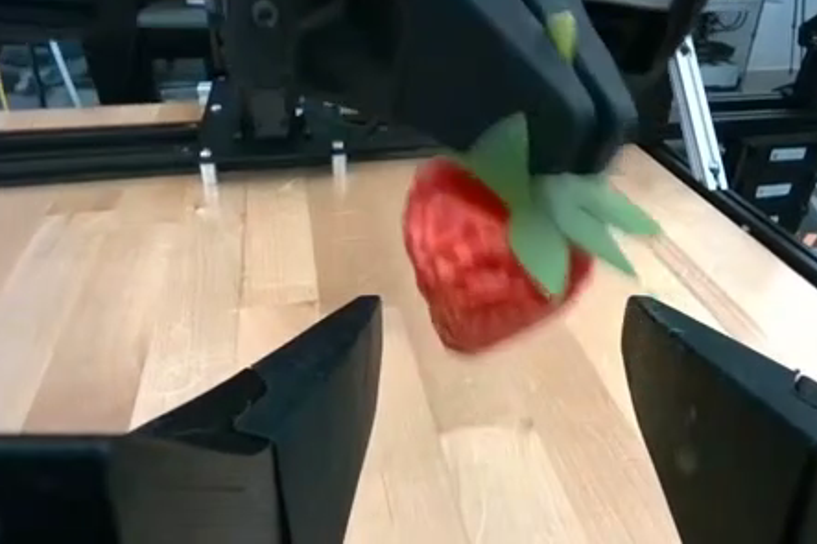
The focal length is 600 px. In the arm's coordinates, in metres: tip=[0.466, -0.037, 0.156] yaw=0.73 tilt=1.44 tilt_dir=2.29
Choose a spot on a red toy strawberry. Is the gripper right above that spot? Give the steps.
Red toy strawberry: pixel (480, 264)
Spot straight below the gripper: (507, 322)
Offset right in the picture ≈ -0.007 m
Offset up in the picture ≈ -0.015 m, after correcting for the viewing angle (in raw pixels, the point is above the landing spot)
Picture right, in the arm's axes = (cos(yaw), sin(yaw)) = (cos(0.73), sin(0.73)) = (0.745, 0.667)
Picture up, in the arm's axes = (-sin(yaw), cos(yaw)) = (-0.667, 0.745)
Move = offset right × picture right + offset up × picture up = -0.007 × (0.745, 0.667) + (-0.015) × (-0.667, 0.745) = (0.005, -0.016) m
Target = tip + move = (0.466, -0.037) + (0.005, -0.016) = (0.471, -0.053) m
Distance to move = √(0.005² + (-0.016)²) = 0.017 m
Lined up (within 0.02 m)? 0.017 < 0.02, so yes
